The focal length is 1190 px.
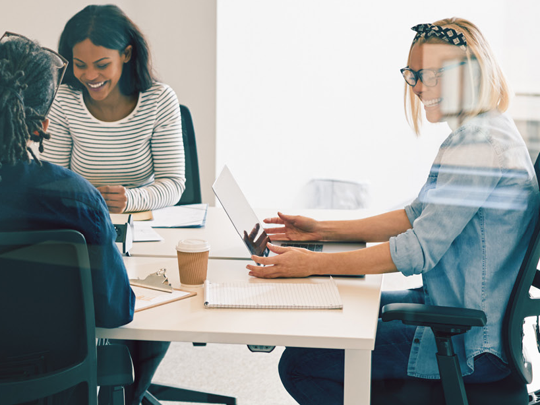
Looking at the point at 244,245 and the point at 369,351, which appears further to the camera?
the point at 244,245

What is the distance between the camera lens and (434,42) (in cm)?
242

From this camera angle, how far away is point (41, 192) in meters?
1.92

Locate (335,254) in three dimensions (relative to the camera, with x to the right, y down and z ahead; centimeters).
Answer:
(12, 10, 237)

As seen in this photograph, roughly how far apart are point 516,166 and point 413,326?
1.15ft

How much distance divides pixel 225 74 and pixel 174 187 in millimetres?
1018

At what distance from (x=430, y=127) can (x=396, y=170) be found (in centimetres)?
59

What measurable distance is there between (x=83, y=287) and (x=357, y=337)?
1.57ft

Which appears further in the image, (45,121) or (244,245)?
(244,245)

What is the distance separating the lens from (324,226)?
8.76 ft

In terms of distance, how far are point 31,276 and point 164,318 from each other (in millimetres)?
324

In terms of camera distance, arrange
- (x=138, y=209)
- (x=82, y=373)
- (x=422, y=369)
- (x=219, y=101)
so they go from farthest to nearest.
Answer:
(x=219, y=101)
(x=138, y=209)
(x=422, y=369)
(x=82, y=373)

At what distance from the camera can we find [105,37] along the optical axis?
3071 millimetres

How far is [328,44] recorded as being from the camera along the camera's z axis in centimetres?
337

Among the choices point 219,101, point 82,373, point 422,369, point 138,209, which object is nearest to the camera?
point 82,373

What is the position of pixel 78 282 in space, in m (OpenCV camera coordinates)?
(-0.30, 0.13, 1.88)

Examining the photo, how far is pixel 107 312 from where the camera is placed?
1.98 metres

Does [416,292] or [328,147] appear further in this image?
[328,147]

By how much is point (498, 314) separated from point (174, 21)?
2.08 m

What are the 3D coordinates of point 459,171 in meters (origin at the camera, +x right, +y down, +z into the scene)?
(0.35, -0.06, 2.33)

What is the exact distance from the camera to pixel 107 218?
1977 millimetres

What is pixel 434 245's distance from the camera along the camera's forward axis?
2.31m

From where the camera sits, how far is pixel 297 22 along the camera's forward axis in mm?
3552
